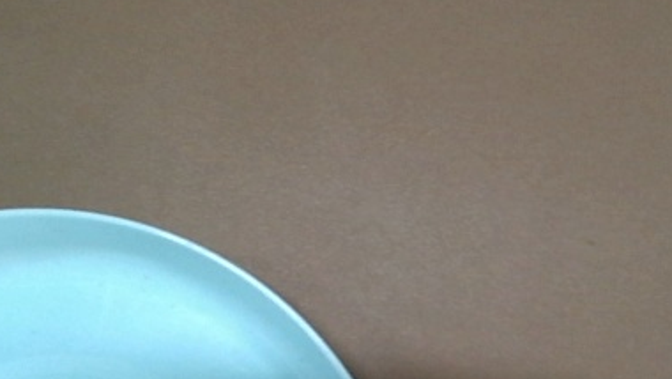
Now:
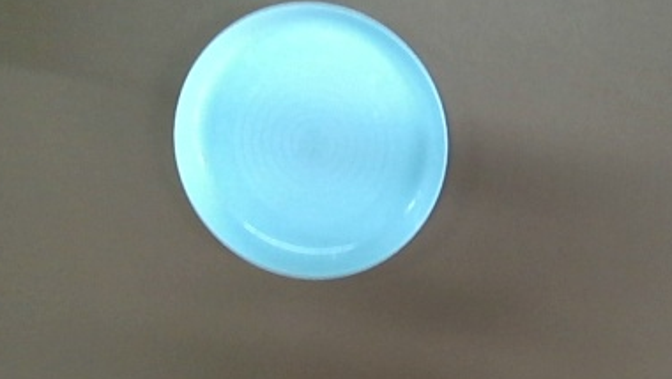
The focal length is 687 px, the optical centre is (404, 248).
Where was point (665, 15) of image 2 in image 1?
out of view
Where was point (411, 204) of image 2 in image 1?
out of view
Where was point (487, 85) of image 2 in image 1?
out of view
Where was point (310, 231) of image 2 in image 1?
out of view
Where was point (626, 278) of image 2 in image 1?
out of view
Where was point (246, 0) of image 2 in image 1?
out of view
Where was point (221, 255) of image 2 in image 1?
out of view
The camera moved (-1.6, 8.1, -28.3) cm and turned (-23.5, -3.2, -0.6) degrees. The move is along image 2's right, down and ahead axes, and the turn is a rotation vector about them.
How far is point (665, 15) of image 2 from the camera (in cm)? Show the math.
Same point in image 1: out of view, so can't triangulate
Estimated depth ≈ 45.0 cm
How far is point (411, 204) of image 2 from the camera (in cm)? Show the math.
Same point in image 1: out of view, so can't triangulate
Estimated depth ≈ 48.8 cm
